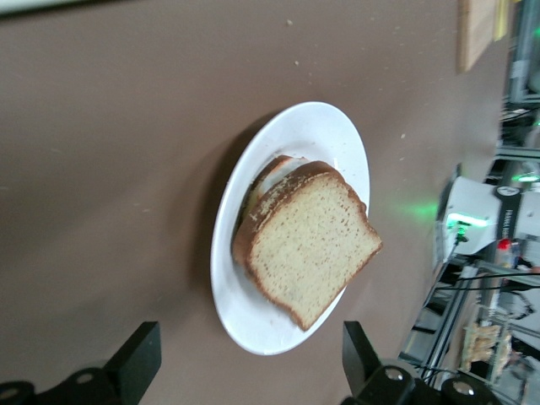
What's the approach-axis offset to the plate seen at (312, 130) from the fingertips? I need it in cm. Round it. Number only.
=> 12
Which way, and how far, should the hand shift sideways to be centered on the plate seen at (312, 130)? I need it in cm. Round it. Number only. Positive means left.
=> -4
How far above or below the gripper's pointing line is the plate seen at (312, 130) in the wrist camera image? I need it in cm. Round it. Number only. Positive means up.
=> +12
